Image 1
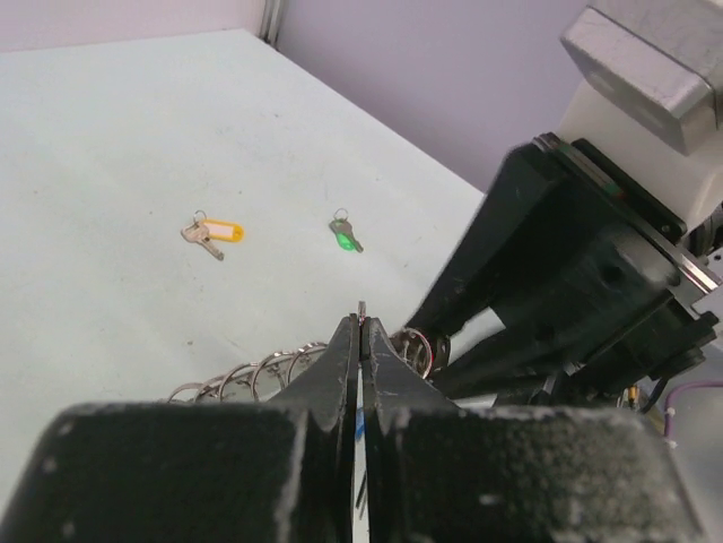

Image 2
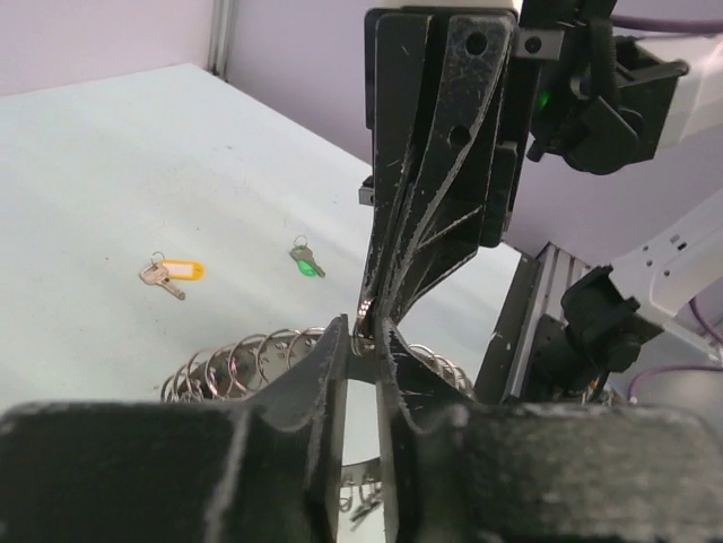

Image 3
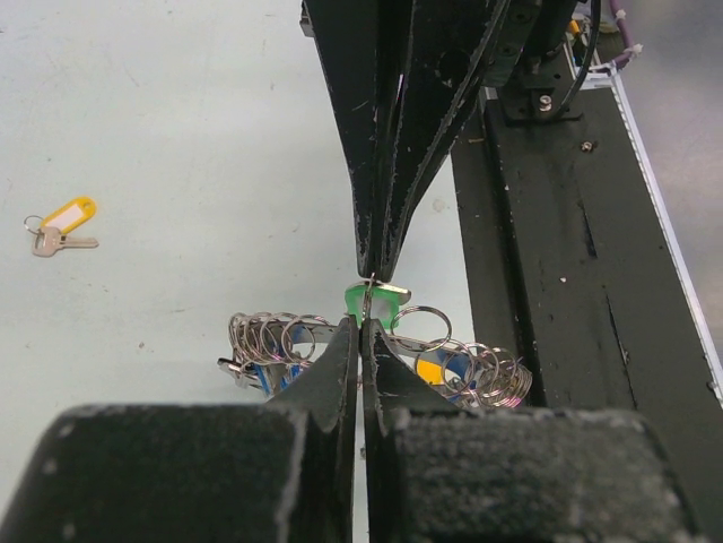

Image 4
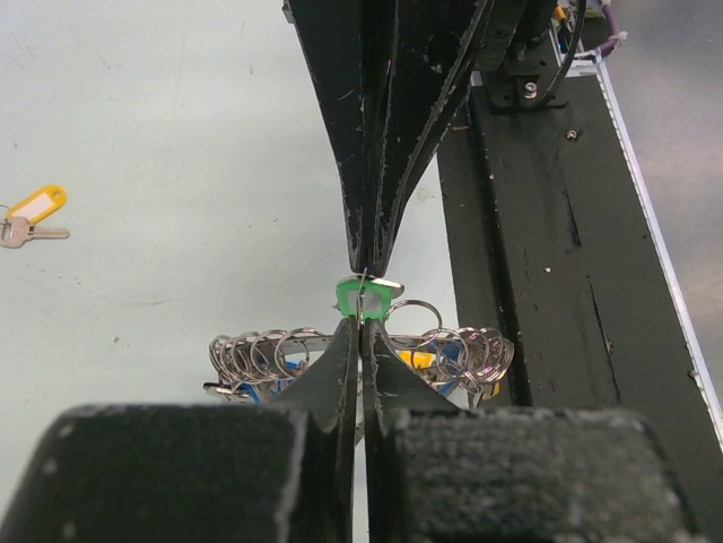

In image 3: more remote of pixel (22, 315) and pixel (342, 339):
Pixel (22, 315)
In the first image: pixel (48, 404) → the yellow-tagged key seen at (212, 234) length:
8.3 inches
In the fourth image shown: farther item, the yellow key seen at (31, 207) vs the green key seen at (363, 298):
The yellow key
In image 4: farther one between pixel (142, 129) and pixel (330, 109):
Pixel (142, 129)
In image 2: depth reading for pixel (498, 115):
6.9 inches
